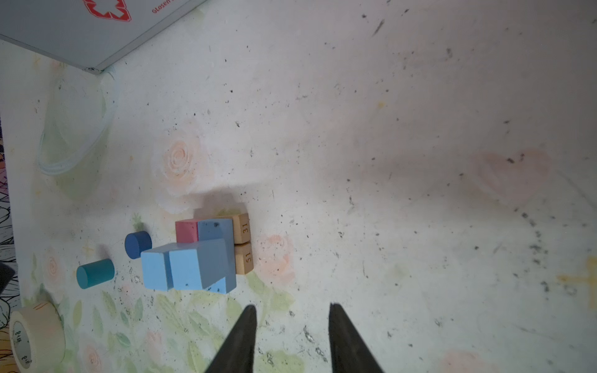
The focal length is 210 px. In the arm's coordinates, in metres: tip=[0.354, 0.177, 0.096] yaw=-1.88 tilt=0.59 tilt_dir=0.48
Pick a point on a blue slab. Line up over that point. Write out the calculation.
Blue slab: at (214, 227)
Spot straight below the gripper: (335, 257)
Error right in the picture ~ -0.098 m
Error up in the picture ~ 0.021 m
Picture right, in the arm's axes = (cos(yaw), sin(yaw)) = (cos(-1.88), sin(-1.88)) = (-0.304, -0.953)
Picture up, in the arm's axes = (-sin(yaw), cos(yaw)) = (0.953, -0.304)
Move = error right * picture right + error up * picture up = -0.098 * (-0.304, -0.953) + 0.021 * (0.953, -0.304) = (0.050, 0.087) m
Target = tip + move = (0.354, 0.177) + (0.050, 0.087) = (0.404, 0.264) m
Length of the move = sqrt(0.050**2 + 0.087**2) = 0.100 m
Lined up before moving (within 0.02 m)? 0.100 >= 0.02, so no
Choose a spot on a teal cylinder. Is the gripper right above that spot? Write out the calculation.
Teal cylinder: at (95, 273)
Spot straight below the gripper: (335, 257)
Error right in the picture ~ -0.320 m
Error up in the picture ~ -0.056 m
Picture right, in the arm's axes = (cos(yaw), sin(yaw)) = (cos(-1.88), sin(-1.88)) = (-0.304, -0.953)
Picture up, in the arm's axes = (-sin(yaw), cos(yaw)) = (0.953, -0.304)
Move = error right * picture right + error up * picture up = -0.320 * (-0.304, -0.953) + (-0.056) * (0.953, -0.304) = (0.044, 0.322) m
Target = tip + move = (0.354, 0.177) + (0.044, 0.322) = (0.398, 0.499) m
Length of the move = sqrt(0.044**2 + 0.322**2) = 0.325 m
Lined up (within 0.02 m)? 0.325 >= 0.02, so no
